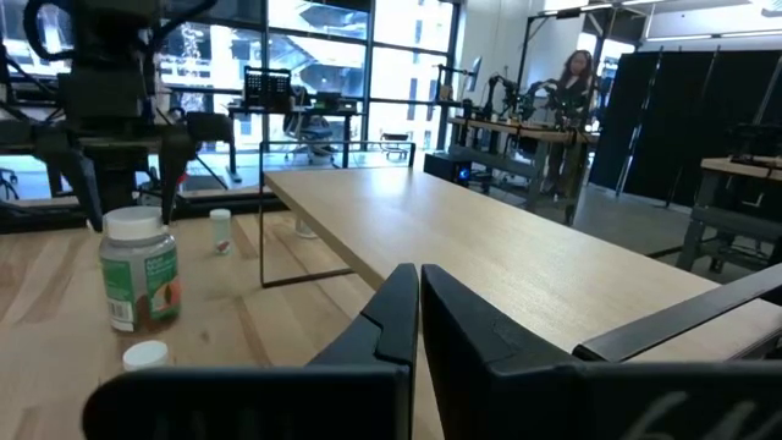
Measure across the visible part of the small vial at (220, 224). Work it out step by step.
Physical size ~ 6.4 cm
Endpoints: (220, 209), (220, 253)
Size in the image = 253 - 209 = 44 px
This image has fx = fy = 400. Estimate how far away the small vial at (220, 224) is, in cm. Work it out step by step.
Distance from the camera = focal length * physical size / size in the image = 400 * 6.4 / 44 = 58.2 cm
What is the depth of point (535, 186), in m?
3.37
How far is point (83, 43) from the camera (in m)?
0.32
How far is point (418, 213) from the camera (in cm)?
33.7
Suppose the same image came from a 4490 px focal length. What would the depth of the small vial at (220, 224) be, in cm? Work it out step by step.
Distance from the camera = focal length * physical size / size in the image = 4490 * 6.4 / 44 = 653.1 cm
